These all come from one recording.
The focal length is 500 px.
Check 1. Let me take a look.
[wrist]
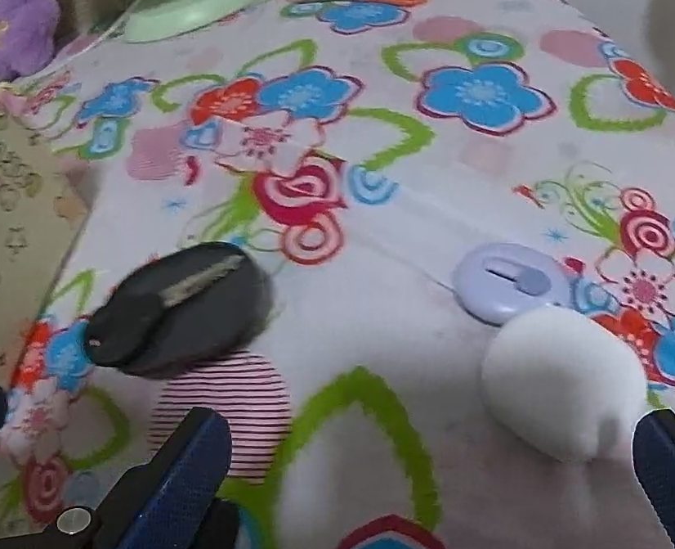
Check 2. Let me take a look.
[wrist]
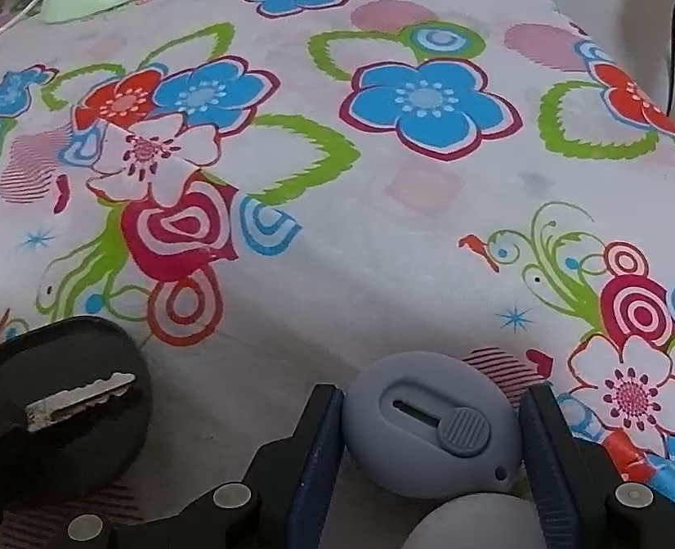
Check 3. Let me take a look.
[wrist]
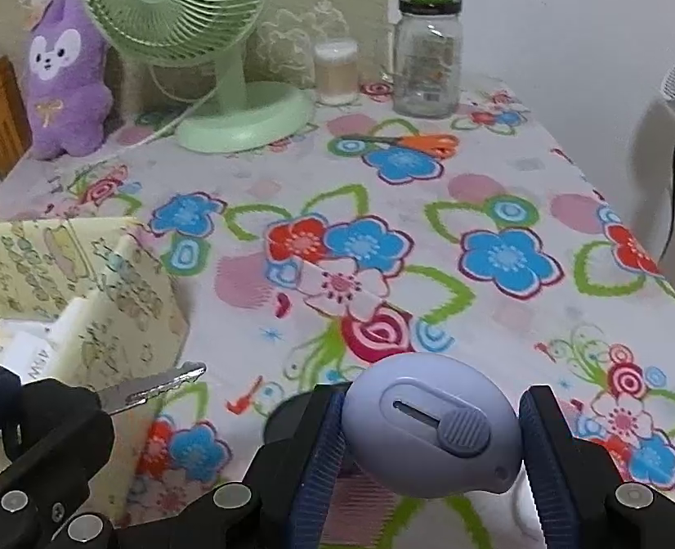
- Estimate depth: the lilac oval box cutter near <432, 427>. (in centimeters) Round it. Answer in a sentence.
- Measured from the camera, the lilac oval box cutter near <432, 427> is 11 centimetres away.
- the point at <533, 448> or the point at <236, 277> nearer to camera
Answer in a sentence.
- Of the two, the point at <533, 448> and the point at <236, 277>, the one nearest the camera is the point at <533, 448>.
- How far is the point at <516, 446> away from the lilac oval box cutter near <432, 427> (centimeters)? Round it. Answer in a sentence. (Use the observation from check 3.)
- The actual distance between the point at <516, 446> and the lilac oval box cutter near <432, 427> is close to 2 centimetres.
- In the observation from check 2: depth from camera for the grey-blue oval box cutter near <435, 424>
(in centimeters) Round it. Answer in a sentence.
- The grey-blue oval box cutter near <435, 424> has a depth from the camera of 11 centimetres.
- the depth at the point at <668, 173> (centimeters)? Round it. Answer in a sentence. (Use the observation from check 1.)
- From the lens, the point at <668, 173> is about 21 centimetres away.
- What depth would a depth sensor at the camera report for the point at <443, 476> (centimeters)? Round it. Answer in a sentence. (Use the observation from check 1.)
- The distance between the lens and the point at <443, 476> is 15 centimetres.
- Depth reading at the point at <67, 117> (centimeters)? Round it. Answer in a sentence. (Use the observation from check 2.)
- The camera sees the point at <67, 117> at a depth of 24 centimetres.
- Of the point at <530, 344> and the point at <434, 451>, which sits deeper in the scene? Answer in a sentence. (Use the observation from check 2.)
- Measured from the camera, the farther of the point at <530, 344> and the point at <434, 451> is the point at <530, 344>.
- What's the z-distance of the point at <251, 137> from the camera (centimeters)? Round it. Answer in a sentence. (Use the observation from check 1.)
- The photo places the point at <251, 137> at a depth of 28 centimetres.
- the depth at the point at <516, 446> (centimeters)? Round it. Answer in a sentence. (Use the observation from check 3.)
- The point at <516, 446> lies at roughly 11 centimetres from the camera.
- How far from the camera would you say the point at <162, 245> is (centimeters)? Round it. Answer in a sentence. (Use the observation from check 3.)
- Measured from the camera, the point at <162, 245> is 42 centimetres away.
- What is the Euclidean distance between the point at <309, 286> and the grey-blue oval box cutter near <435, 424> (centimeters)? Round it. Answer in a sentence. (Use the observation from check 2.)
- The grey-blue oval box cutter near <435, 424> lies at a distance from the point at <309, 286> of about 7 centimetres.
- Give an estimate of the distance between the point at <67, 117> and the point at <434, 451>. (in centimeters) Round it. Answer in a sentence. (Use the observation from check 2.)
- The distance from the point at <67, 117> to the point at <434, 451> is 26 centimetres.
